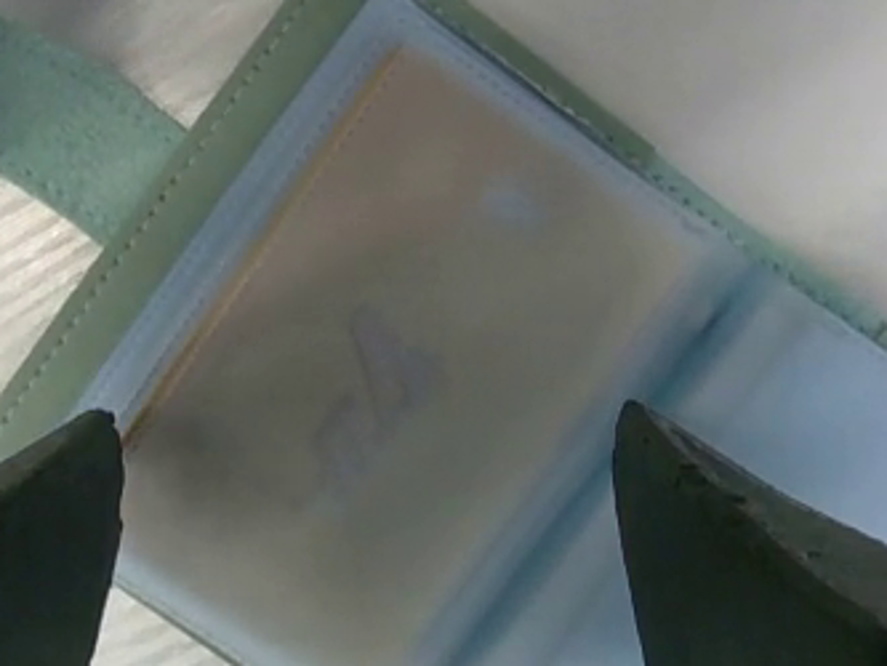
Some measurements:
> Along whichever side is longest, how long is the gold card? In meters, please.
I'd say 0.093 metres.
> Would you say the gold card is wider than 0.025 metres?
Yes
> Depth to the card holder at 371,329, please. In meters, please.
0.154 metres from the camera.
